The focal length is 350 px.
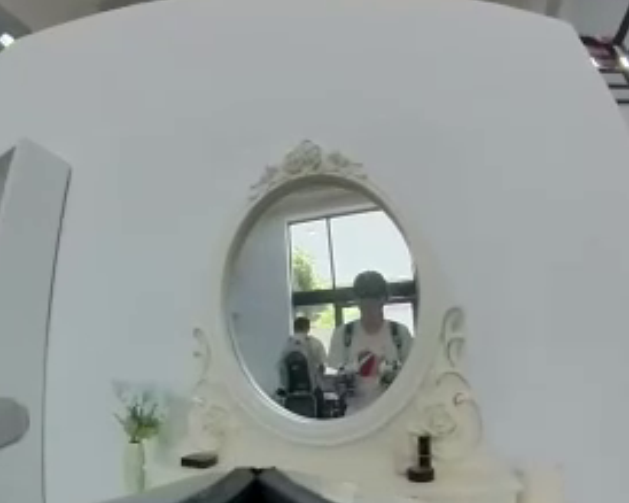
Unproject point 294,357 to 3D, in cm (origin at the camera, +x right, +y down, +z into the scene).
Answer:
(-4.1, 24.0, 76.2)

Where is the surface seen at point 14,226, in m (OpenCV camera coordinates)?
(-0.991, -0.119, 0.905)

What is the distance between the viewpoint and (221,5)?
4.240ft

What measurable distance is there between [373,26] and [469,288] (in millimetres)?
878

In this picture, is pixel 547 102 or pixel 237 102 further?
pixel 237 102

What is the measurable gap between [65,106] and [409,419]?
1821 millimetres

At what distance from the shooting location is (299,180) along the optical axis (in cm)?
85.9

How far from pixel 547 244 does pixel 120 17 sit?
82.62 inches

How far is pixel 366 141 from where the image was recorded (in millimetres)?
891

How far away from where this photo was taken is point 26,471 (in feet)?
2.360

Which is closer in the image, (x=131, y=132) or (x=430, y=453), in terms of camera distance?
(x=430, y=453)

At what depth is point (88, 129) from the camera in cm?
120.6

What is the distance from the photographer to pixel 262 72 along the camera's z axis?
3.500 ft

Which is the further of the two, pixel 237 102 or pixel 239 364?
pixel 237 102

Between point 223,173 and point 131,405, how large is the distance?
66.1 cm

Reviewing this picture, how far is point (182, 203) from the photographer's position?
0.948 m

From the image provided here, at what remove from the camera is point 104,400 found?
2.661 ft

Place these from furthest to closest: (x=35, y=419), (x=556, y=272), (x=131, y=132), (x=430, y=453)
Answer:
(x=131, y=132) → (x=35, y=419) → (x=556, y=272) → (x=430, y=453)

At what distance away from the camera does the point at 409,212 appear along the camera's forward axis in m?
0.771

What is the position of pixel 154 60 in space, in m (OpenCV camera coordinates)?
(-0.617, -0.799, 1.249)

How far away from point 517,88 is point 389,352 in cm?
78.9

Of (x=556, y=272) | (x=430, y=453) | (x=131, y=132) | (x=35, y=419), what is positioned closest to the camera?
(x=430, y=453)

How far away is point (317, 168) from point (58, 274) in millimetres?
945
